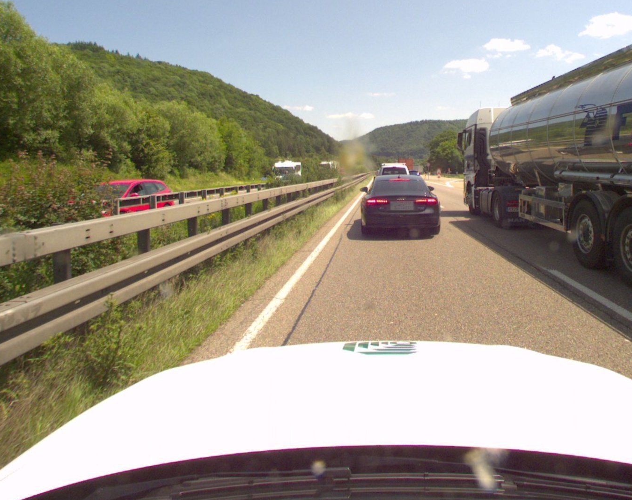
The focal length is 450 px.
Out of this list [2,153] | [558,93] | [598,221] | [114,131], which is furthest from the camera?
[114,131]

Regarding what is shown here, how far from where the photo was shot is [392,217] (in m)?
9.55

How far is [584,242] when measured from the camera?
6.56 metres

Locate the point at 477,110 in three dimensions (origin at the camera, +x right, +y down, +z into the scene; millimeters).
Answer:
(5362, -4473, 13936)

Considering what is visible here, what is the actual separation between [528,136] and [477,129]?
471 cm

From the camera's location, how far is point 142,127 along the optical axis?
168 feet

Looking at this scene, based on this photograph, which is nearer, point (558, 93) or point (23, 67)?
point (558, 93)

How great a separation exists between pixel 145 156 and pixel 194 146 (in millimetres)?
7005

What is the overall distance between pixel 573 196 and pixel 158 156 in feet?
159

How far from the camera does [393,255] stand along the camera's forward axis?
26.9 ft

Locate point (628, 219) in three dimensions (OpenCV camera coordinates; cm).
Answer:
(405, -36, 543)

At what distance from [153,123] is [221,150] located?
21.1 metres

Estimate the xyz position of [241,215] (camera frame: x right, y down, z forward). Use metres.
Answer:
(-1.52, -0.77, 9.99)

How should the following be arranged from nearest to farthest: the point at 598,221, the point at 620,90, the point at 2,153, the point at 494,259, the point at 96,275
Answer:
the point at 96,275 < the point at 620,90 < the point at 598,221 < the point at 494,259 < the point at 2,153

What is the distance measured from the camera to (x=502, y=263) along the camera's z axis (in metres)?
7.14

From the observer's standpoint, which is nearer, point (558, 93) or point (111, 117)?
point (558, 93)

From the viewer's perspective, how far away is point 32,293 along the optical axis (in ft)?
12.6

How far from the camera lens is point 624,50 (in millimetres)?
6105

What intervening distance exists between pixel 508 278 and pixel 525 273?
0.36 metres

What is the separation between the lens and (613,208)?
18.8 ft

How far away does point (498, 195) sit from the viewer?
11.3 metres

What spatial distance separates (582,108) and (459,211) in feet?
32.8

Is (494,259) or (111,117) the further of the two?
(111,117)
